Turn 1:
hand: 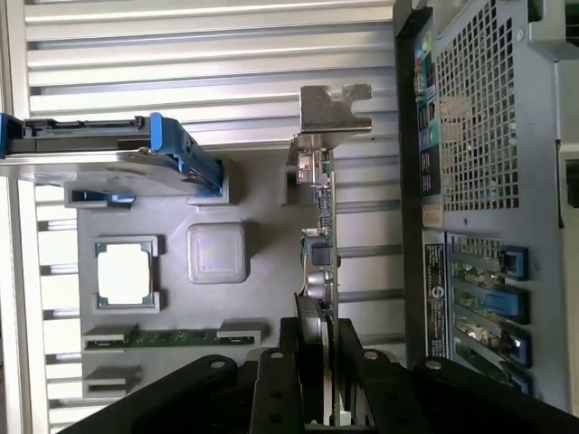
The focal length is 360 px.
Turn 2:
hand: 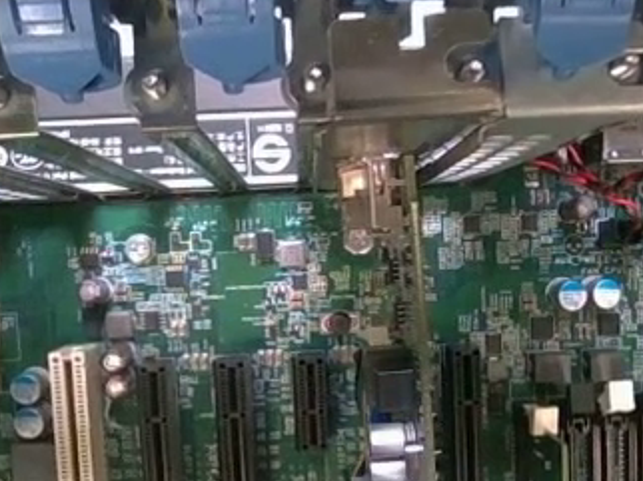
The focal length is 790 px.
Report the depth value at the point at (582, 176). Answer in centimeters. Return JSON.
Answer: {"estimate_cm": 18.5}
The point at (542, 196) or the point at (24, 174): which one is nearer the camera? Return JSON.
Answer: {"estimate": "point at (24, 174)"}
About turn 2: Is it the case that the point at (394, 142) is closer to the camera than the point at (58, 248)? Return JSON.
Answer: {"estimate": true}
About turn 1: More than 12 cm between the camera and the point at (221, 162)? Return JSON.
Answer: {"estimate": true}
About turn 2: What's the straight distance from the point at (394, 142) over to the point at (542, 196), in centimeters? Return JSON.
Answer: {"estimate_cm": 10.2}
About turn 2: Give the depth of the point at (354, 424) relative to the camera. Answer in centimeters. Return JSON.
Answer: {"estimate_cm": 21.1}
